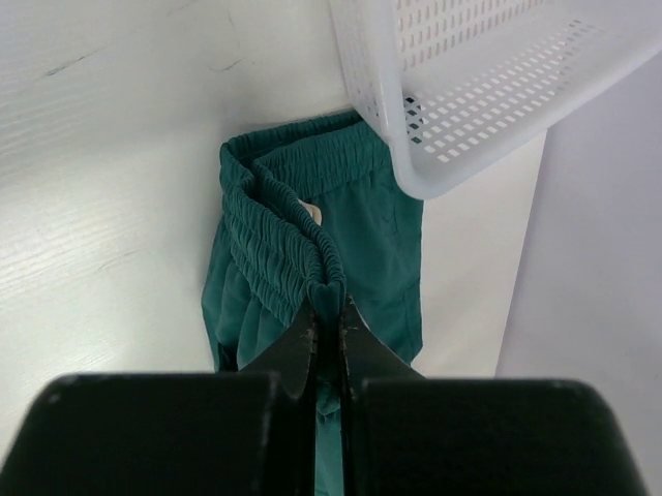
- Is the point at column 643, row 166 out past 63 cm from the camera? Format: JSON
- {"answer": false}
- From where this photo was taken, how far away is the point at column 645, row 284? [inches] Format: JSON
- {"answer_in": 19.8}
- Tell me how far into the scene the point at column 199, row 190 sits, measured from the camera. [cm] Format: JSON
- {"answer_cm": 29.7}
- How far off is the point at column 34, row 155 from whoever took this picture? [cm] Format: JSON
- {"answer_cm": 23.1}
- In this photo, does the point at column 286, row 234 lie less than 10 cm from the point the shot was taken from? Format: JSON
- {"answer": false}
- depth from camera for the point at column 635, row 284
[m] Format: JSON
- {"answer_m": 0.514}
